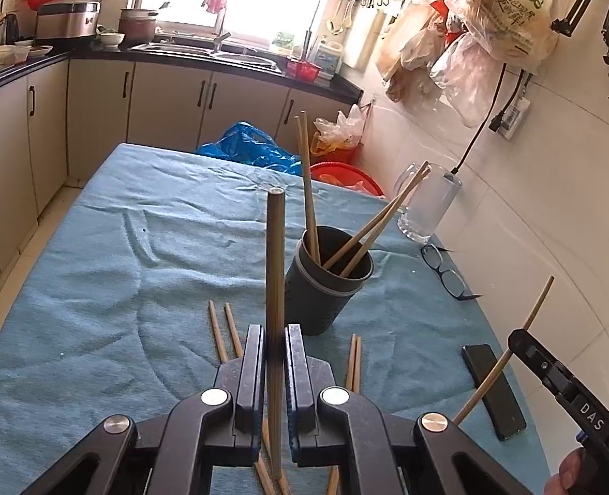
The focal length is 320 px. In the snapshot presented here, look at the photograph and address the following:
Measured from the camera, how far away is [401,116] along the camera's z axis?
109.0 cm

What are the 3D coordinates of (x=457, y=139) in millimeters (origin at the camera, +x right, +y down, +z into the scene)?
(449, -311, 810)

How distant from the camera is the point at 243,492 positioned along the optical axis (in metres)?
0.199

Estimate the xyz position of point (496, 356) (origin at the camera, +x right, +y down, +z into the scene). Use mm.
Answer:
(330, 180, 445)

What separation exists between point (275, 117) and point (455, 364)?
1.346 metres

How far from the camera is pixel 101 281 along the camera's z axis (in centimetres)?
30.0

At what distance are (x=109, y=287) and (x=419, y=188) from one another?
0.572m

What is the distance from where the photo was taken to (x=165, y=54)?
113.9 cm

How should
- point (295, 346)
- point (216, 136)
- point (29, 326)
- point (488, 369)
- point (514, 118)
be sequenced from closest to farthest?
point (295, 346) < point (29, 326) < point (488, 369) < point (514, 118) < point (216, 136)

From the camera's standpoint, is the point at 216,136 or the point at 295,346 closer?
the point at 295,346

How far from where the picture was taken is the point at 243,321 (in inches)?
13.38

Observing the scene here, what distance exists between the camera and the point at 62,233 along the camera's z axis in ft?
1.058

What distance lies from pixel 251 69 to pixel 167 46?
22.70 inches

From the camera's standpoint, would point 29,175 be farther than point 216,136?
No

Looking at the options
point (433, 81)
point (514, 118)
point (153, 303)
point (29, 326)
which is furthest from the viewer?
point (433, 81)

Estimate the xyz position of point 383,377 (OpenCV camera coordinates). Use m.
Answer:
(0.096, 0.153, 0.346)

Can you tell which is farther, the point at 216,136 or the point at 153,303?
the point at 216,136

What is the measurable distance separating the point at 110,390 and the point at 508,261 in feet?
2.472

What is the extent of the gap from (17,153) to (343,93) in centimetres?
147.7

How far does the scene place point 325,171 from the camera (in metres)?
1.079

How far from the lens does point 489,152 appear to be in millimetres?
699

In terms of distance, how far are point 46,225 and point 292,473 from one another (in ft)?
5.184

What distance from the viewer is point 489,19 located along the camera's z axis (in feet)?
1.521
